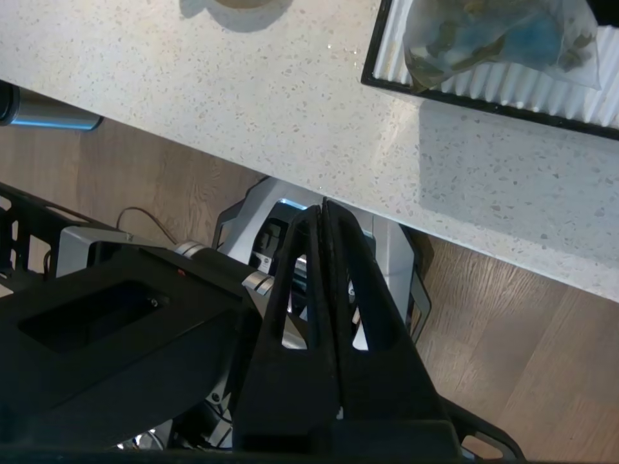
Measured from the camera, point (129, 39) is 0.376 m away.
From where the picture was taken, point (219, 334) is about 0.454 m away.
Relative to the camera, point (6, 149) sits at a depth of 1.763 m.
